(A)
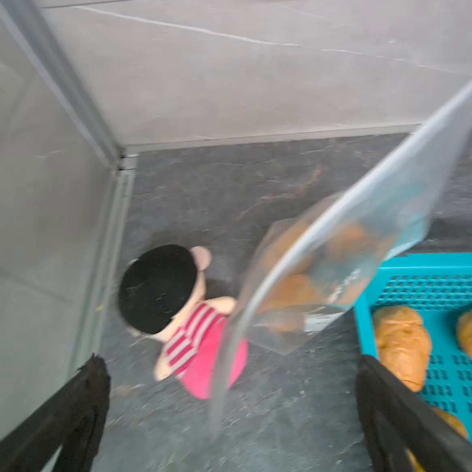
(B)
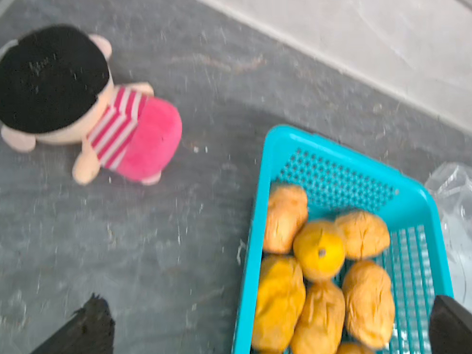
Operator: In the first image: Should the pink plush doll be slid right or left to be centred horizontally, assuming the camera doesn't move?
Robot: right
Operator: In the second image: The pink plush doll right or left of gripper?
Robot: left
